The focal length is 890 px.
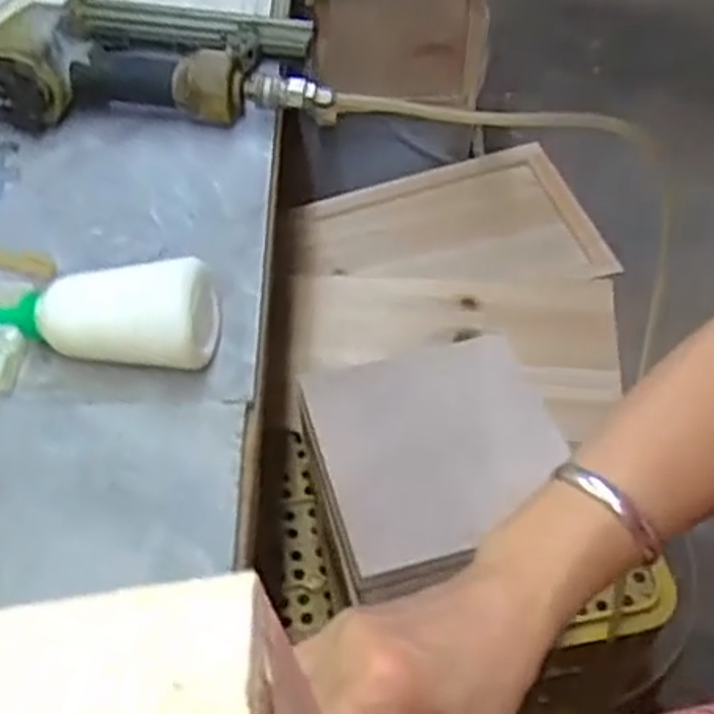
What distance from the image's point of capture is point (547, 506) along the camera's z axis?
16.22 inches

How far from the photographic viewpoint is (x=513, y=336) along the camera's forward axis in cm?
103.1

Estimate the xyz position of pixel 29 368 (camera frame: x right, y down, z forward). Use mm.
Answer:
(-202, 7, 549)

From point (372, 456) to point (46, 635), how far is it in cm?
46.7

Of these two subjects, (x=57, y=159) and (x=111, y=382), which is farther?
(x=57, y=159)

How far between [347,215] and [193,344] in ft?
2.131

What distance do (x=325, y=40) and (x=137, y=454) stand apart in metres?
0.741

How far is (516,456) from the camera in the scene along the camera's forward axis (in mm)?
650

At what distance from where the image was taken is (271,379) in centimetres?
96.8

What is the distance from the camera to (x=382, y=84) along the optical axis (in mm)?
1177

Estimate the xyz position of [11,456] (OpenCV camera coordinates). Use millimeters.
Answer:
(-201, 58, 518)

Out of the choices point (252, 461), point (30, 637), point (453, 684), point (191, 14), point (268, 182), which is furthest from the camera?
point (191, 14)

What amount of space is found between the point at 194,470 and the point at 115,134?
1.018ft

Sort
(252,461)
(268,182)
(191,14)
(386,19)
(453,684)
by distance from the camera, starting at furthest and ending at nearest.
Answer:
(386,19)
(191,14)
(268,182)
(252,461)
(453,684)

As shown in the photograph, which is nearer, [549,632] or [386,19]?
[549,632]

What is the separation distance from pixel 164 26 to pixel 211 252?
0.792ft

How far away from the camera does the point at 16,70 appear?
642 millimetres

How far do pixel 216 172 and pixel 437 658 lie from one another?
0.414 m

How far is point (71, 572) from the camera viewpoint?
477 millimetres

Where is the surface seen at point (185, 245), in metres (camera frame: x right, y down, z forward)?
(-0.119, -0.078, 0.622)

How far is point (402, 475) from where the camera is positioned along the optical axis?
2.138 ft

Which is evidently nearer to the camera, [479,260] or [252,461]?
[252,461]

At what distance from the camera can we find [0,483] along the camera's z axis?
19.97 inches
